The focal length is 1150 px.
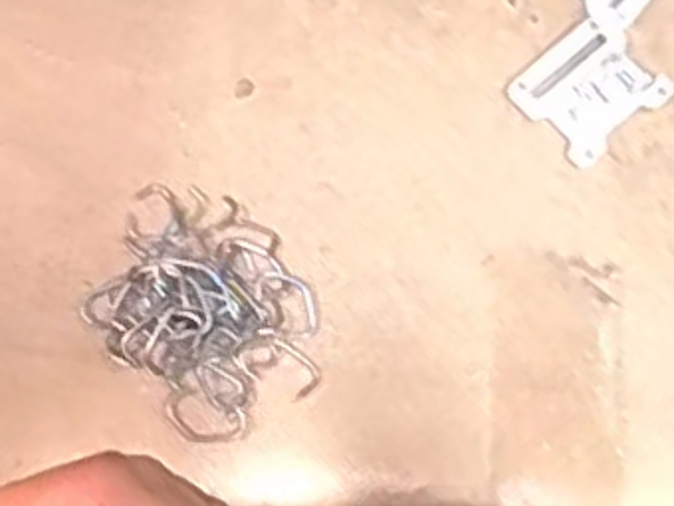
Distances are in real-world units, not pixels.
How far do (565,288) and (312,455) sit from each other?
0.115 meters

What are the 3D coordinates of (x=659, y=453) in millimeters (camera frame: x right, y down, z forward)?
(114, 71, 430)

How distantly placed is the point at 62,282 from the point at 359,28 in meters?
0.157

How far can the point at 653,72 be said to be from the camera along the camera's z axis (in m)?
0.473

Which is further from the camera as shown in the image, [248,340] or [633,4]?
[633,4]

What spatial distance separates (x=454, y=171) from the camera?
456mm

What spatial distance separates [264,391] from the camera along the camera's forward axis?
0.421 m

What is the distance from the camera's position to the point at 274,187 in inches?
17.56

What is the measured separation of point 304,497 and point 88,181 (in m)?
0.144

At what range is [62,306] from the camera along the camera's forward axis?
42.3cm

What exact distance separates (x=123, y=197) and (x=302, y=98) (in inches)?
3.21

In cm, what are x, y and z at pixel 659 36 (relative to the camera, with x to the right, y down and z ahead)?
(12.7, -8.6, 47.8)

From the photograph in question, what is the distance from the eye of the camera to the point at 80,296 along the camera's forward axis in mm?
425

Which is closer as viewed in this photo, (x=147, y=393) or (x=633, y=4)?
(x=147, y=393)

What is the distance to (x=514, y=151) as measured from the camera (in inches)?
18.10

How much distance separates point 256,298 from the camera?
430mm

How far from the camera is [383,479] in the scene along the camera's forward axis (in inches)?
16.44

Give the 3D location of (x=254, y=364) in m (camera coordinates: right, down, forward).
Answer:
(-0.030, 0.041, 0.423)

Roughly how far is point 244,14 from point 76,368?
0.158 meters

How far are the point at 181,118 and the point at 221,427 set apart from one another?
0.123 meters
